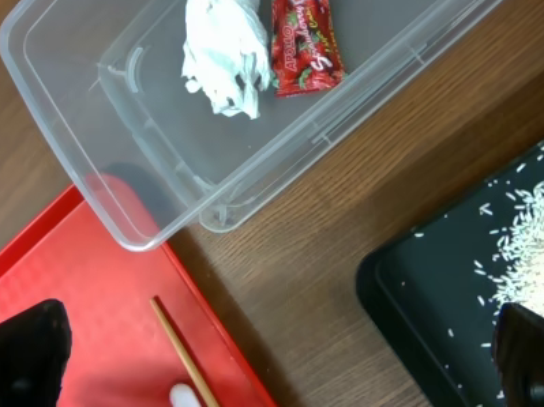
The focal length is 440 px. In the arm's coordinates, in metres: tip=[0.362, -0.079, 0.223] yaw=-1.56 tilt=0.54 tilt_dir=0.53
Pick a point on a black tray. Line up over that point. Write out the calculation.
Black tray: pixel (419, 283)
Spot straight below the gripper: (373, 219)
Error right in the picture ≈ 0.032 m
Error up in the picture ≈ -0.042 m
Picture right, in the arm's axes = (cos(yaw), sin(yaw)) = (cos(-1.56), sin(-1.56)) = (0.011, -1.000)
Picture up, in the arm's axes = (-sin(yaw), cos(yaw)) = (1.000, 0.011)
Move = error right · picture right + error up · picture up = 0.032 · (0.011, -1.000) + (-0.042) · (1.000, 0.011) = (-0.042, -0.032) m
Goal = tip + move = (0.362, -0.079) + (-0.042, -0.032) = (0.320, -0.111) m
Length of the move = √((-0.042)² + (-0.032)²) = 0.053 m
Lined up before the move (within 0.02 m)? 0.053 ≥ 0.02, so no
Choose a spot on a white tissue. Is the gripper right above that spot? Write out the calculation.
White tissue: pixel (225, 38)
Spot straight below the gripper: (373, 219)
Error right in the picture ≈ -0.102 m
Error up in the picture ≈ 0.130 m
Picture right, in the arm's axes = (cos(yaw), sin(yaw)) = (cos(-1.56), sin(-1.56)) = (0.011, -1.000)
Picture up, in the arm's axes = (-sin(yaw), cos(yaw)) = (1.000, 0.011)
Move = error right · picture right + error up · picture up = -0.102 · (0.011, -1.000) + 0.130 · (1.000, 0.011) = (0.129, 0.103) m
Goal = tip + move = (0.362, -0.079) + (0.129, 0.103) = (0.491, 0.024) m
Length of the move = √(0.129² + 0.103²) = 0.165 m
Lined up (within 0.02 m)? 0.165 ≥ 0.02, so no
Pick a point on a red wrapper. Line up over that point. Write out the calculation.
Red wrapper: pixel (307, 61)
Spot straight below the gripper: (373, 219)
Error right in the picture ≈ -0.044 m
Error up in the picture ≈ 0.111 m
Picture right, in the arm's axes = (cos(yaw), sin(yaw)) = (cos(-1.56), sin(-1.56)) = (0.011, -1.000)
Picture up, in the arm's axes = (-sin(yaw), cos(yaw)) = (1.000, 0.011)
Move = error right · picture right + error up · picture up = -0.044 · (0.011, -1.000) + 0.111 · (1.000, 0.011) = (0.111, 0.045) m
Goal = tip + move = (0.362, -0.079) + (0.111, 0.045) = (0.473, -0.034) m
Length of the move = √(0.111² + 0.045²) = 0.120 m
Lined up before the move (within 0.02 m)? 0.120 ≥ 0.02, so no
